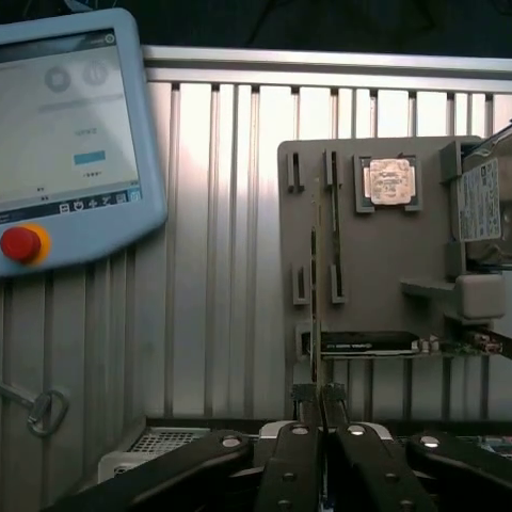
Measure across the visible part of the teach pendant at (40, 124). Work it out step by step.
Real size ≈ 22.7 cm
Edge pixels: (25, 23), (62, 265)
Apparent size = √((62 - 25)² + (265 - 23)²) = 245 px
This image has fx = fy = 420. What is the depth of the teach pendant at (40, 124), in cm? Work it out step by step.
Distance from the camera = focal length × real size / apparent size = 420 × 22.7 / 245 = 38.9 cm
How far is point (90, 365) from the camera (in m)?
0.41
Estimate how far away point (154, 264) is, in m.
0.41
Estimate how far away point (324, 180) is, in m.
0.41
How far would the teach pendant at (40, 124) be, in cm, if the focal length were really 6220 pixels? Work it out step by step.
Distance from the camera = focal length × real size / apparent size = 6220 × 22.7 / 245 = 576.3 cm
